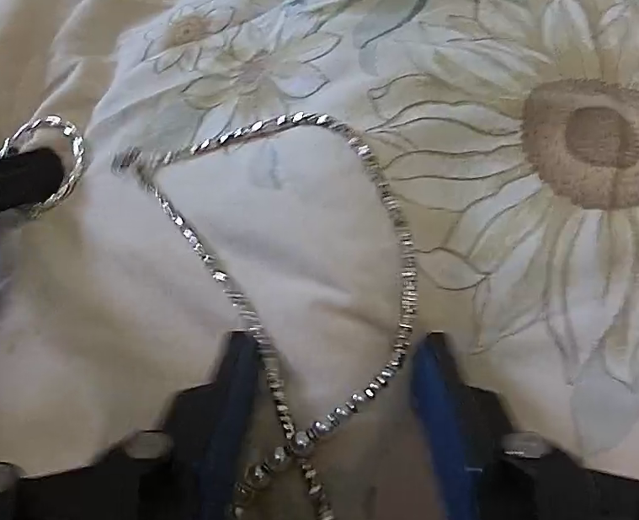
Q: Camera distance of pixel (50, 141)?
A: It's roughly 17.4 centimetres from the lens.
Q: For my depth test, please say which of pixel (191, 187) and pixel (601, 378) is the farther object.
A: The farther one is pixel (191, 187).
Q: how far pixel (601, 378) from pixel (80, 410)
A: Straight line: 13.0 centimetres.
